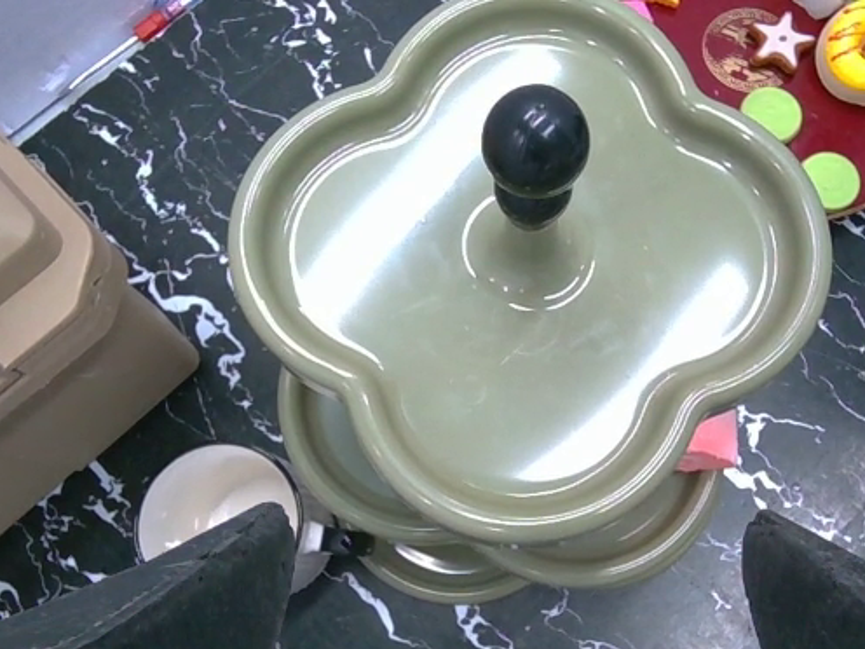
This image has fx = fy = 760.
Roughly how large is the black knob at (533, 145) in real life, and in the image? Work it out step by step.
True span ≈ 3.8 cm
Edge pixels: (504, 212), (558, 89)
Span in the image = √((558 - 504)² + (212 - 89)²) = 134 px
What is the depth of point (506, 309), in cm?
26.1
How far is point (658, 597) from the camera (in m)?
0.484
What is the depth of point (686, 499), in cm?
35.1
